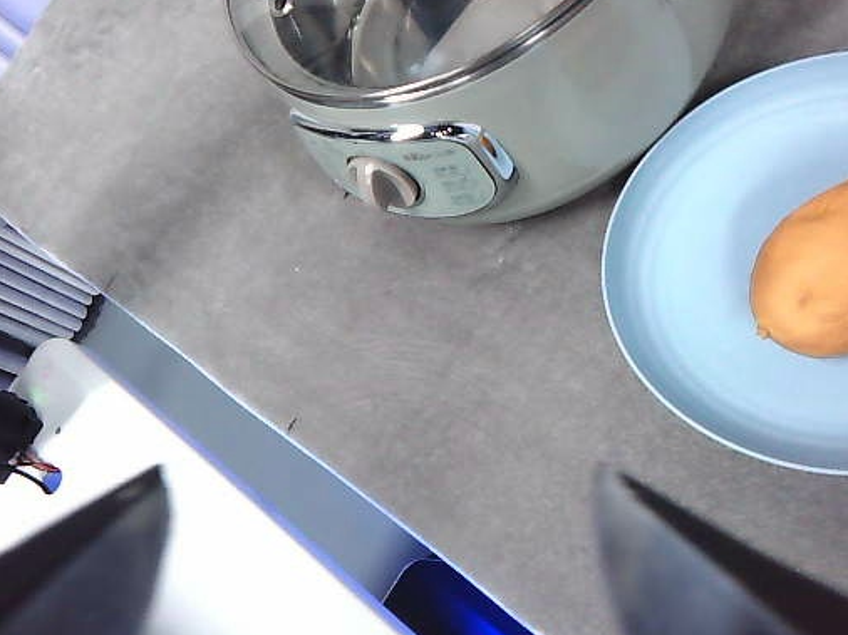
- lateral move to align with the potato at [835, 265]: 0.18 m right
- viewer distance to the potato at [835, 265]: 0.30 m
